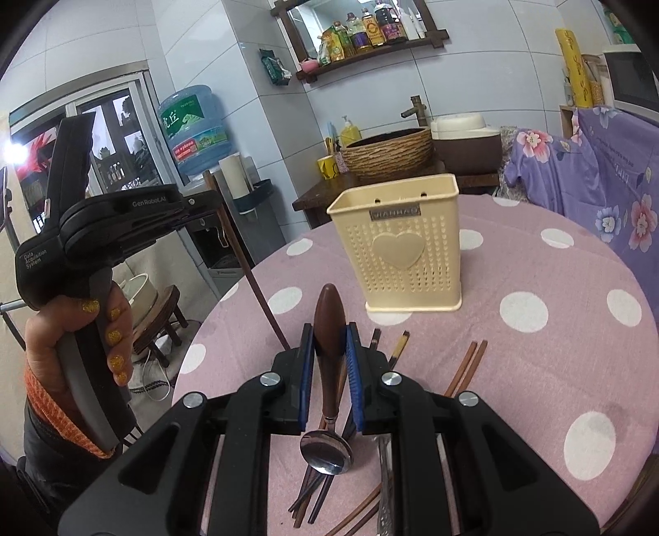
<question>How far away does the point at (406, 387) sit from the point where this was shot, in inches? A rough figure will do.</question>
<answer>3</answer>
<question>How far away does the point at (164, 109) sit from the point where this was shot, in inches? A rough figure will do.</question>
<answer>29</answer>
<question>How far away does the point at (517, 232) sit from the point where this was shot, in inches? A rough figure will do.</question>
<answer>14</answer>
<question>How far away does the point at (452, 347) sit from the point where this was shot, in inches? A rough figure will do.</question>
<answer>10</answer>
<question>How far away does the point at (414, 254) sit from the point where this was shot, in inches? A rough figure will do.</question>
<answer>10</answer>
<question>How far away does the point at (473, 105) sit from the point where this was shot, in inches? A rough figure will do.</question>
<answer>33</answer>
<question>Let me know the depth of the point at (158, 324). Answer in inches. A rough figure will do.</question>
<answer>21</answer>
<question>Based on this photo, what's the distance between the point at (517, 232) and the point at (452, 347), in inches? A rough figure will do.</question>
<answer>11</answer>
